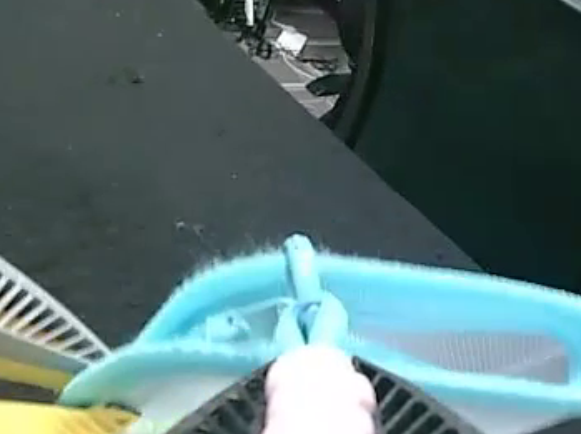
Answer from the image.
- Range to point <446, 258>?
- 53.6 cm
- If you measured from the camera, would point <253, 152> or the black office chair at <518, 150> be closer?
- point <253, 152>
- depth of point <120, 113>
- 54.6 cm
